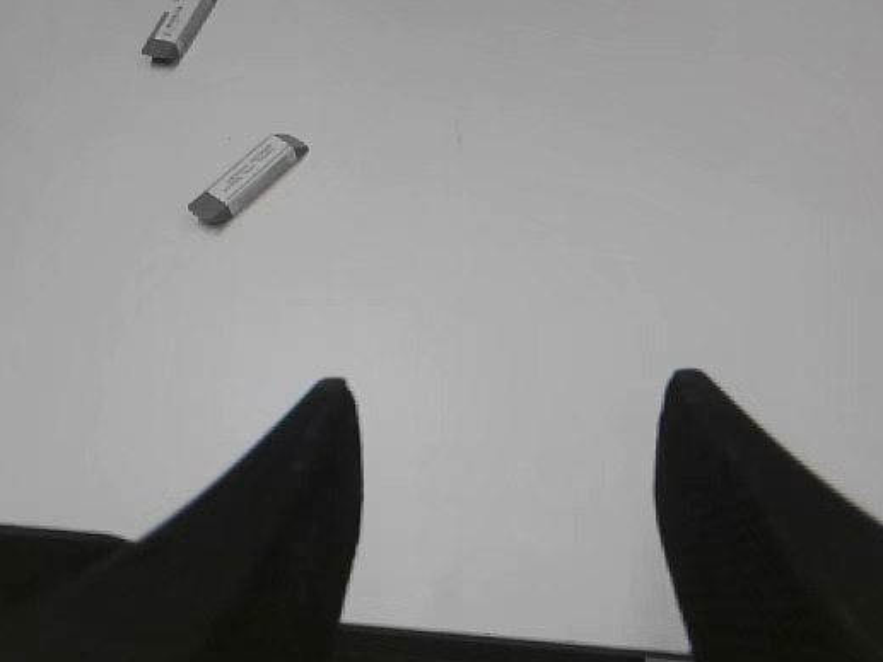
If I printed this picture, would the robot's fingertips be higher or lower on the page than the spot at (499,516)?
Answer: In the picture, the robot's fingertips appear higher than the spot at (499,516).
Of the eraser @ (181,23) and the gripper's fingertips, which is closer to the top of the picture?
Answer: The eraser @ (181,23) is nearer the top of the picture than the gripper's fingertips.
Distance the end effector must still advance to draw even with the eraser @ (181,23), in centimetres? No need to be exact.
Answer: 38 centimetres along the approach axis.
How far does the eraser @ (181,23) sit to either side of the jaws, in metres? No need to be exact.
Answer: Probably 0.17 metres to the left.
